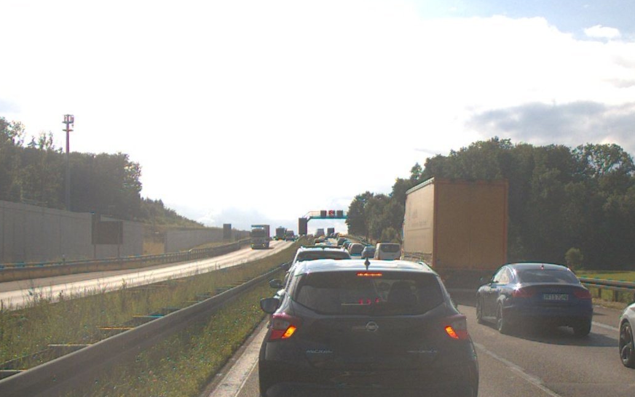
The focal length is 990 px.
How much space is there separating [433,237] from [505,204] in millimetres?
2701

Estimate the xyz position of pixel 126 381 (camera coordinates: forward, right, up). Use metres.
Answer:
(9.34, -1.79, -1.63)

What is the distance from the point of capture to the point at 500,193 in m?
33.6

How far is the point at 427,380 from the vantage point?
740cm

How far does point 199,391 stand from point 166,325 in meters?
1.92

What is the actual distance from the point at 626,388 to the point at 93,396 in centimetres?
632

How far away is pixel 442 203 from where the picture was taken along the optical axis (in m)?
33.5

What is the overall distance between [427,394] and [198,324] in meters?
9.01

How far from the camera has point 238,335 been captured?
17.3 metres

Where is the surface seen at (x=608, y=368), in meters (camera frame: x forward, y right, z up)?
(13.55, 4.05, -2.26)

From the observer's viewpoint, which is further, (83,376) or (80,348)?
(80,348)

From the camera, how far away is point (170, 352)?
1242 centimetres

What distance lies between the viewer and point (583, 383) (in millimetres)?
11712

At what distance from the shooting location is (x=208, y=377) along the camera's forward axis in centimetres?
1199

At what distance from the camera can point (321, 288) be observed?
7.63m

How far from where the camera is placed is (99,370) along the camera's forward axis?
28.5 feet

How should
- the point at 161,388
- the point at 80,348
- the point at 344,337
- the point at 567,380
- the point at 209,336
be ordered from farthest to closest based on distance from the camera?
the point at 209,336 → the point at 567,380 → the point at 161,388 → the point at 80,348 → the point at 344,337

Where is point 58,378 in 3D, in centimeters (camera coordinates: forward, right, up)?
(765, -198, -131)

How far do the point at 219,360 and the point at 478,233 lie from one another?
2141 centimetres

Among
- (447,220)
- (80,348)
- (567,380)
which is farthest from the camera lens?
(447,220)

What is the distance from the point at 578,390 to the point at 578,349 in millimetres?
5169

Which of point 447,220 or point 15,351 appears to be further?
point 447,220

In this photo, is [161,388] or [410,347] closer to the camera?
[410,347]
